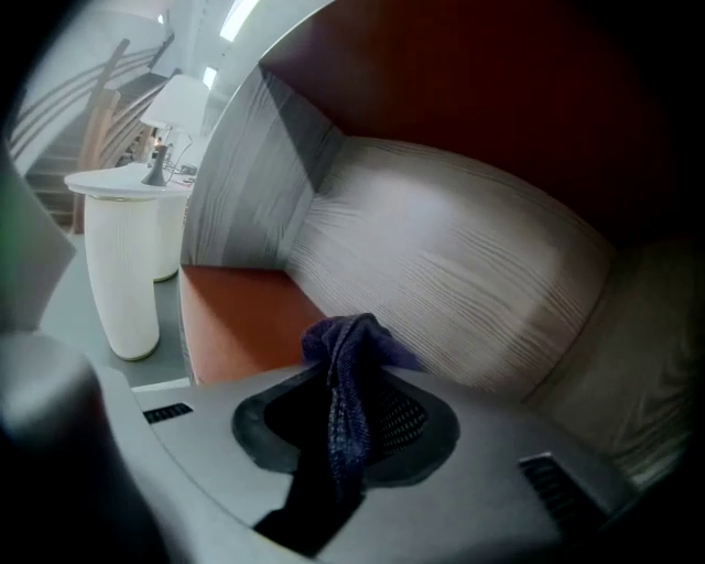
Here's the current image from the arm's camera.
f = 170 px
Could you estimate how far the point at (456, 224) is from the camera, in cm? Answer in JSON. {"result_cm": 11.6}
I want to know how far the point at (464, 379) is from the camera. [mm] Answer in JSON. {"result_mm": 108}
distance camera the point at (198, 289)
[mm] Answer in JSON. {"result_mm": 119}
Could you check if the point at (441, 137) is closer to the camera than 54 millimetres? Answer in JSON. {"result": false}
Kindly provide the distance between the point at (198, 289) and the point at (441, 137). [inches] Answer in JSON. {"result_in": 9.7}
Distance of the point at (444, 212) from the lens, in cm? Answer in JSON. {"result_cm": 12.0}
